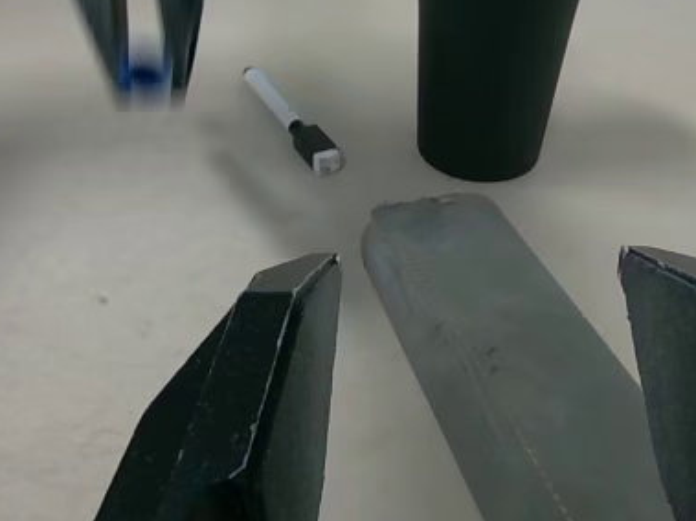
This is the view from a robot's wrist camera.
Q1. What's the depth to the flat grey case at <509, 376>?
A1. About 196 mm from the camera.

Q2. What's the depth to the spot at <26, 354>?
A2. About 246 mm from the camera.

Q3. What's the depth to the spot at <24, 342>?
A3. About 250 mm from the camera.

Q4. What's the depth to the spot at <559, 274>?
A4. About 277 mm from the camera.

